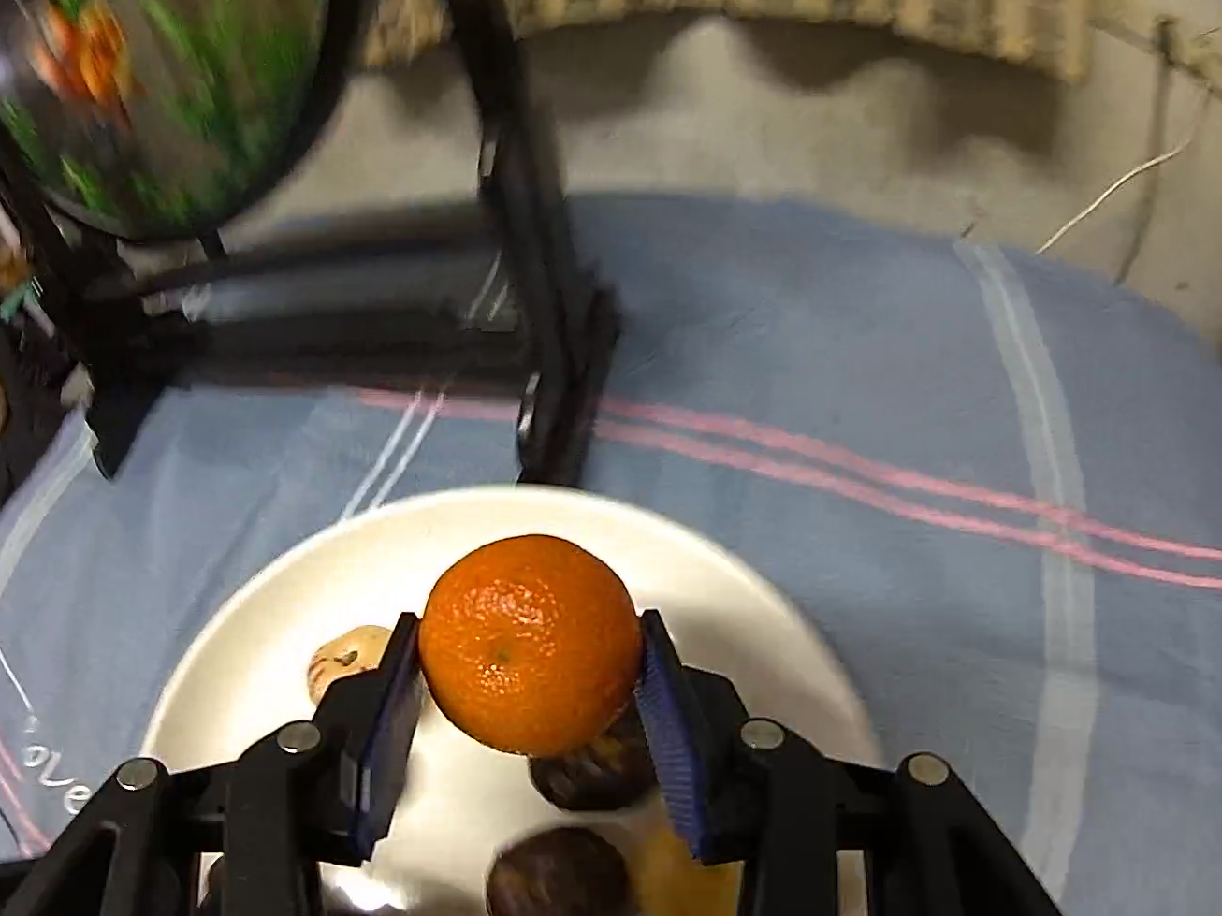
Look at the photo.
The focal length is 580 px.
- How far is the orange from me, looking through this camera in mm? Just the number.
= 97
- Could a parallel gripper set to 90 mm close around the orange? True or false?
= True
